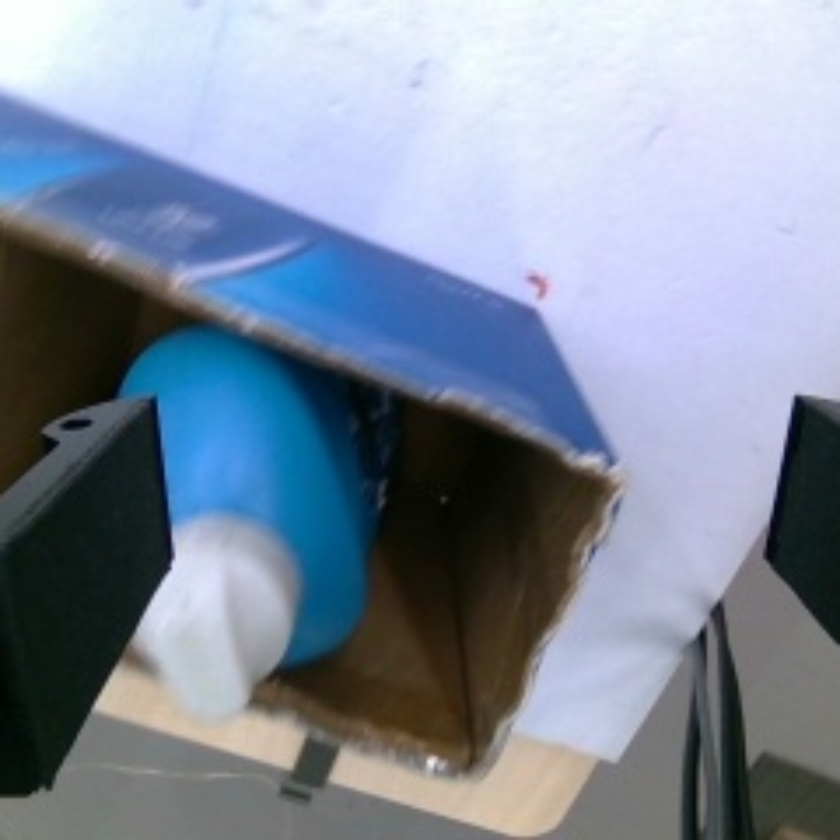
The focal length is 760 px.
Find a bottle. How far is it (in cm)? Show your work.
Pixel: (274, 446)
Opposite edges: (253, 345), (271, 670)
Apparent size = √((271 - 253)² + (670 - 345)²) = 325 px
Actual size ≈ 7.2 cm
Depth = focal length × actual size / apparent size = 760 × 7.2 / 325 = 16.8 cm
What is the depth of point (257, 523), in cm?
15.6
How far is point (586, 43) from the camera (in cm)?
28.5
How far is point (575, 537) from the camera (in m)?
0.18
